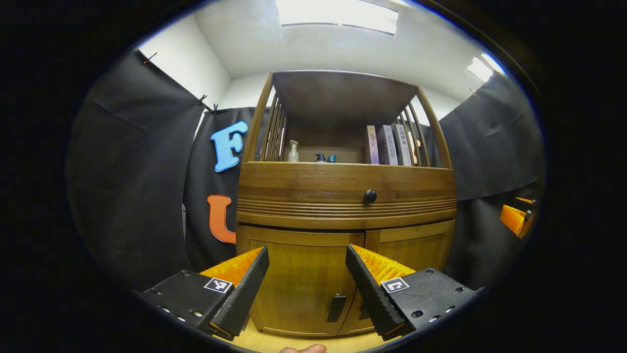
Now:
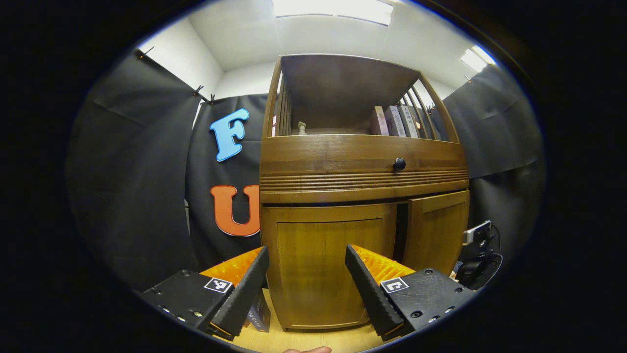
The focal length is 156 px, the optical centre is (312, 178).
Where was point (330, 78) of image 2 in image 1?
[324, 96]
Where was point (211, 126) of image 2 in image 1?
[212, 137]
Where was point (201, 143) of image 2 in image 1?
[201, 153]
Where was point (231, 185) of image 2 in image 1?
[226, 195]
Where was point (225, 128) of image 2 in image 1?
[224, 140]
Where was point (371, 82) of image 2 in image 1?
[366, 99]
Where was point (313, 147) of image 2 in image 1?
[285, 175]
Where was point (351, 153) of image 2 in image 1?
[321, 182]
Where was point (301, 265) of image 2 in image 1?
[269, 278]
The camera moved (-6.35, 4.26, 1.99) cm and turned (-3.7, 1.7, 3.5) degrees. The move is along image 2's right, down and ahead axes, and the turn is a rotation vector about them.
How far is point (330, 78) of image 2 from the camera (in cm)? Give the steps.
Match in image 1: (324, 96)
Lens distortion: too large to triangulate
Depth ≈ 49.2 cm
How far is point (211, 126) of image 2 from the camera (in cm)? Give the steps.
Match in image 1: (212, 137)
Lens distortion: too large to triangulate
Depth ≈ 69.0 cm
